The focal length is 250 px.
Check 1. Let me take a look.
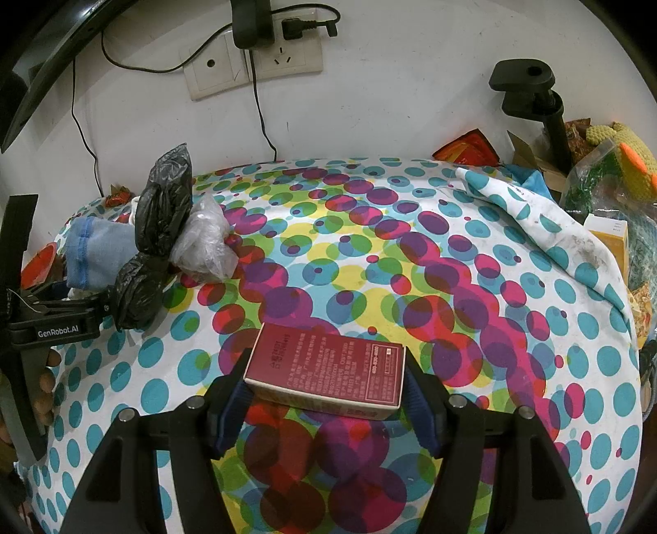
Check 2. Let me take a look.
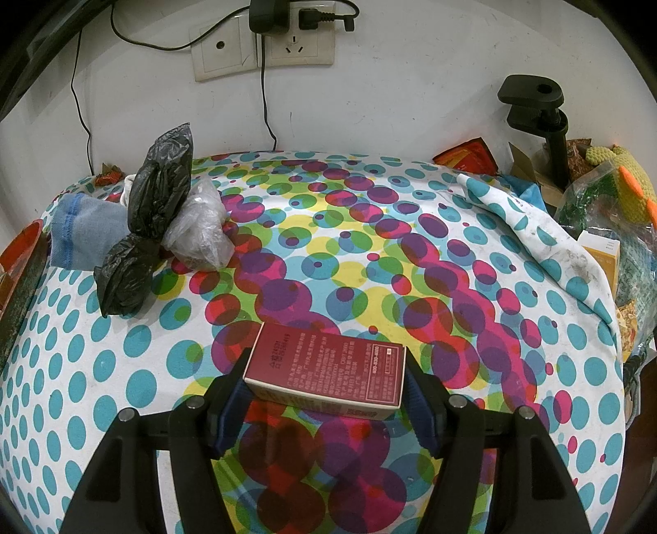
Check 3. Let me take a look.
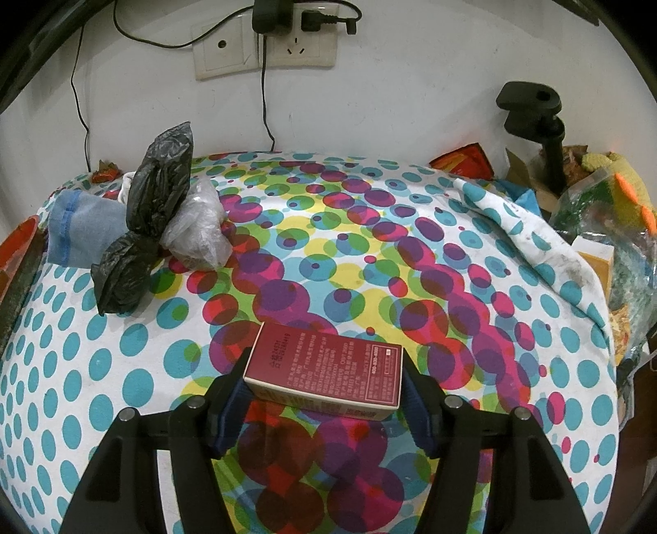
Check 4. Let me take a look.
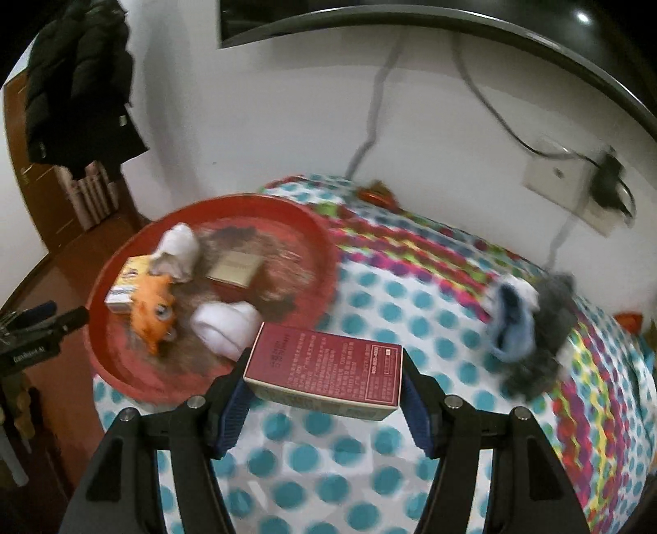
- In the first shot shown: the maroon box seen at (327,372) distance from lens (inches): 3.7
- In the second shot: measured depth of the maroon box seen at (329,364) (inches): 3.8
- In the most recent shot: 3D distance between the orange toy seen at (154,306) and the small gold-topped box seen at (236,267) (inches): 3.6
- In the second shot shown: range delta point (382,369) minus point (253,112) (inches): -6.2
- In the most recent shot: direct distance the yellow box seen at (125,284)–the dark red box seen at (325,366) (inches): 11.4
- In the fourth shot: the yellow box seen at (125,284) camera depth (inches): 9.6
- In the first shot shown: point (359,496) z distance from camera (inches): 3.3
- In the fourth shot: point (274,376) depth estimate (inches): 3.6
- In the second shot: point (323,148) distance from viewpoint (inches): 11.4
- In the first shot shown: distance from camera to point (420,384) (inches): 3.3
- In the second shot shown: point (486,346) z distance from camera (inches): 4.9
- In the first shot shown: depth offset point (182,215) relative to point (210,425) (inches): 3.4
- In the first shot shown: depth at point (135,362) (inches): 5.4
